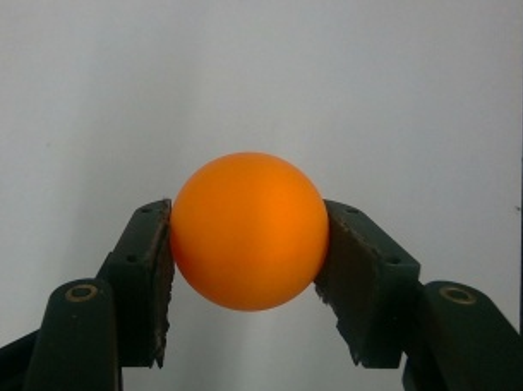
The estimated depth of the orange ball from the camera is three inches.
